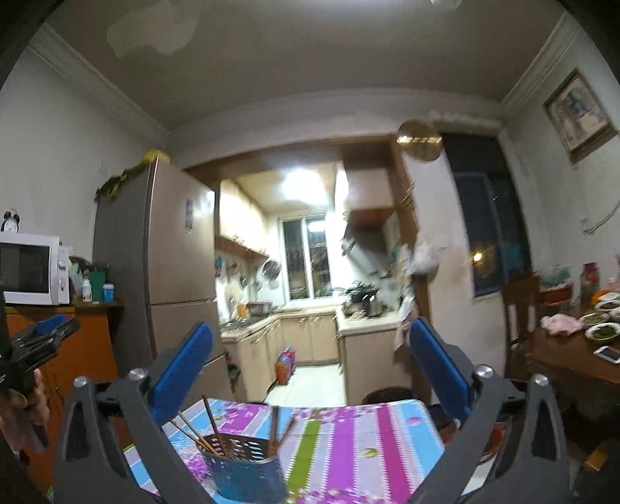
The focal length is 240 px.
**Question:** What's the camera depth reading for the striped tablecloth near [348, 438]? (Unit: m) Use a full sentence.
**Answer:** In camera coordinates, the striped tablecloth near [348, 438] has a depth of 0.48 m.

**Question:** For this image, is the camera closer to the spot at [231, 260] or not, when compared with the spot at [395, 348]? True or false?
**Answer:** false

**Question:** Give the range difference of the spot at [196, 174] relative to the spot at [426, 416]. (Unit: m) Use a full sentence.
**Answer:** The additional distance from the camera to the spot at [196, 174], beyond the spot at [426, 416], is 1.19 m.

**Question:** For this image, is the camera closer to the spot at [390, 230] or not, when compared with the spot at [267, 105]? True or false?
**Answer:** false

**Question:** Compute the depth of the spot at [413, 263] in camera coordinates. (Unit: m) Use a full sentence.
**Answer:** The spot at [413, 263] has a depth from the camera of 1.39 m.

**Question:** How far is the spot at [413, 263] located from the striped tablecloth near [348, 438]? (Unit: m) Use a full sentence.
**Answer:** The 3D distance between the spot at [413, 263] and the striped tablecloth near [348, 438] comes to 1.14 m.

